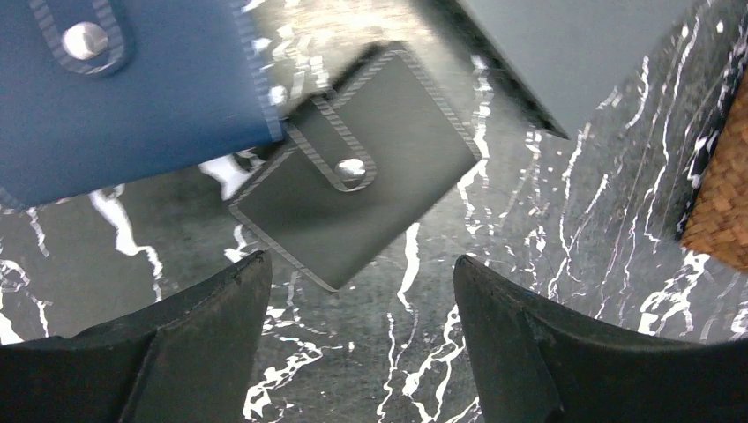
Prompt: Is the brown wicker basket at 715,237 situated farther than 100 millimeters from the tips of the gripper's fingers, straight-line?
Response: yes

Prompt: For a robot that picked up the card holder at 383,123, which way would it carry it to reach the brown wicker basket at 715,237, left or right in the frame?
Response: right

Prompt: Taking the card holder at 383,123 as the reference, is the brown wicker basket at 715,237 closer or farther from the camera's point of view?
Response: farther

Prompt: When the brown wicker basket at 715,237 is moved to the card holder at 383,123, is the motion up or down in the image?
Response: up

